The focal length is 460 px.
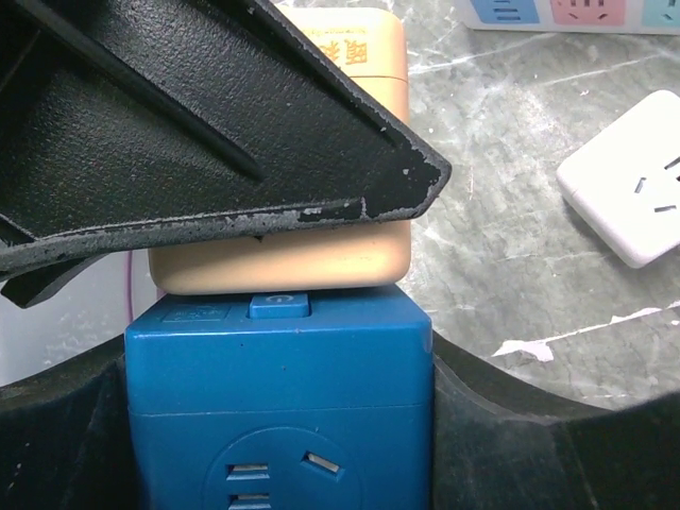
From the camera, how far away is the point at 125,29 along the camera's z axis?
7.6cm

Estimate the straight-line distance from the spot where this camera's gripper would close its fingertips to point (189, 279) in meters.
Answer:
0.059

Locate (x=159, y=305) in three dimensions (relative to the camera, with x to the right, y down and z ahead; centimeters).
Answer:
(-4.0, 1.1, 9.9)

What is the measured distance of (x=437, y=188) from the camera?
0.295 ft

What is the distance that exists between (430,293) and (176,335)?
240mm

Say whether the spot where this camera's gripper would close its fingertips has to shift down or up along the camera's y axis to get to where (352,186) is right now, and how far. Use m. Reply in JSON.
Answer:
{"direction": "up", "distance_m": 0.031}

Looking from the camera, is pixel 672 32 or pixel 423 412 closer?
pixel 423 412

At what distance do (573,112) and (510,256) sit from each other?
9.0 cm

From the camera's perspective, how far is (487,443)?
0.064 m

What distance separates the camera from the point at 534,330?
27.5 centimetres

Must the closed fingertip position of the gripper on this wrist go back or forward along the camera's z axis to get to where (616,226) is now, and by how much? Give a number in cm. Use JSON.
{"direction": "forward", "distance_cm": 6.3}

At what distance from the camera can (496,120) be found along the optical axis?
0.295m

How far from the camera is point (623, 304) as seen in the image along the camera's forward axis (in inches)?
10.06

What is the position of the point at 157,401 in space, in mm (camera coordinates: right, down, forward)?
(-34, 27, 83)

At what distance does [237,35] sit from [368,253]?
47 millimetres

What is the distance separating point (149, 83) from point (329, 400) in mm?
64

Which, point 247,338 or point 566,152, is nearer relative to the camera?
point 247,338

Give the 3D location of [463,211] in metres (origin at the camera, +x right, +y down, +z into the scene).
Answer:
(0.078, -0.027, 0.300)

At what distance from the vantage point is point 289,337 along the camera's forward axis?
3.28 inches

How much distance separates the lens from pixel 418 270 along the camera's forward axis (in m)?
0.311

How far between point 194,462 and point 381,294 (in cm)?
5.1

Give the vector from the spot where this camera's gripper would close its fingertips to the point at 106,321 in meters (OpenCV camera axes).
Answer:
(-0.226, 0.051, 0.312)

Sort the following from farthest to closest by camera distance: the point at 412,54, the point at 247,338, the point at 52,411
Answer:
the point at 412,54, the point at 247,338, the point at 52,411

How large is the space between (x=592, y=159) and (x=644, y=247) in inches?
1.75

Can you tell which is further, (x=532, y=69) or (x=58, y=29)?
(x=532, y=69)

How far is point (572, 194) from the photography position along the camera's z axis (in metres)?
0.226

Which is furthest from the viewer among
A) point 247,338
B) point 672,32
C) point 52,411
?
point 672,32
